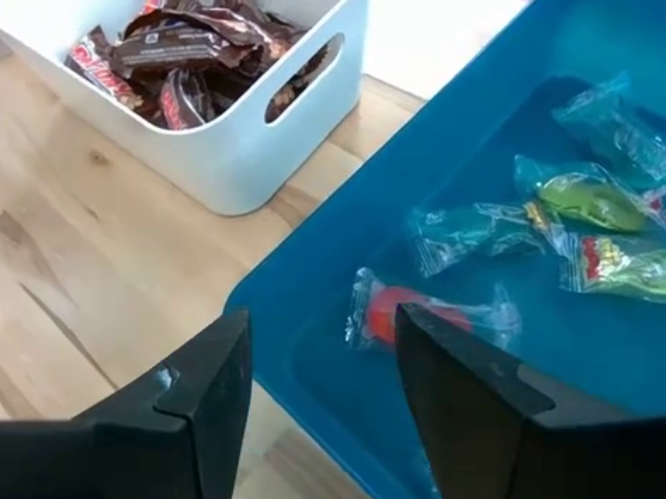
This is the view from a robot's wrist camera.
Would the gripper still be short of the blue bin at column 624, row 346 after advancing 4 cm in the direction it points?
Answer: Yep.
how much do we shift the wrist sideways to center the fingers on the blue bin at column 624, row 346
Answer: Right by 13.0 cm.
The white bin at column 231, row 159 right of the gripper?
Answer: Nope.
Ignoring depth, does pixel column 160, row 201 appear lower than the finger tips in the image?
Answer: Nope.
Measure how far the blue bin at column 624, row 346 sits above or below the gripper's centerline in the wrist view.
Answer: Down by 5.0 cm.
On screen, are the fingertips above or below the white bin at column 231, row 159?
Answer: Below.
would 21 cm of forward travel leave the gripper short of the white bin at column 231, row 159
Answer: Nope.
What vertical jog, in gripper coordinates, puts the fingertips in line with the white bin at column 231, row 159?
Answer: Up by 2.2 cm.
